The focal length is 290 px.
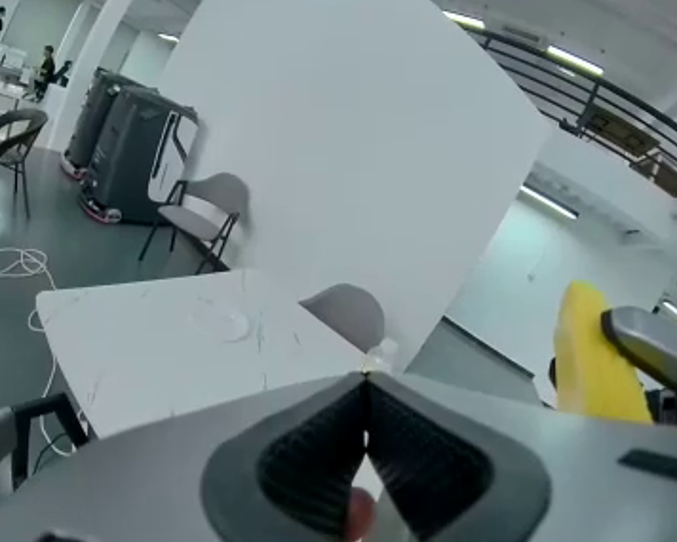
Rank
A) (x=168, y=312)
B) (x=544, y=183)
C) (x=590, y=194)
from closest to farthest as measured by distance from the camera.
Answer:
1. (x=168, y=312)
2. (x=590, y=194)
3. (x=544, y=183)

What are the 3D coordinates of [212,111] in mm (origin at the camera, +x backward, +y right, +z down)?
(-2303, -1195, -1440)

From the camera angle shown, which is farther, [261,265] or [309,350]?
[261,265]

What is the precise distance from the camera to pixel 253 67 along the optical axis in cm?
206.4

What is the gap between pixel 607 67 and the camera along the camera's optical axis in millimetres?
3202

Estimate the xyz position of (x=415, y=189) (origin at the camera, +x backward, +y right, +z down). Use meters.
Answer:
(-1.598, 0.452, -0.478)

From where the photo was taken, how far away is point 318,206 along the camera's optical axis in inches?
74.36

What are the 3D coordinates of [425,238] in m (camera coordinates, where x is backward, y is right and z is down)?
(-1.607, 0.502, -0.183)

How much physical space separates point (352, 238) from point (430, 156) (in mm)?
697

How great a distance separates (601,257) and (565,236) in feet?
2.043

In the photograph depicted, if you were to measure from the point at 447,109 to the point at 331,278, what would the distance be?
1293 mm

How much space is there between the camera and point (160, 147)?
6.533 feet

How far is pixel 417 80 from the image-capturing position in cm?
151.1

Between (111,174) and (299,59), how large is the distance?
5.592 ft

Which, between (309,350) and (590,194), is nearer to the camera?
(309,350)

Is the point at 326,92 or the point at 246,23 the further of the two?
the point at 246,23

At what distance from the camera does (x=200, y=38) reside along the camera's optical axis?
2.380 m

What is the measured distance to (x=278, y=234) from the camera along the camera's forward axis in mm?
2053

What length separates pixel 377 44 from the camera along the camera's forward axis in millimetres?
1593

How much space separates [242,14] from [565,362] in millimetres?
3399

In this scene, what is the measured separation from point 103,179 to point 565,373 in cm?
270.5

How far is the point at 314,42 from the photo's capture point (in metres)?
1.799

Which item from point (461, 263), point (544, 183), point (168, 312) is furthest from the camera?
point (544, 183)
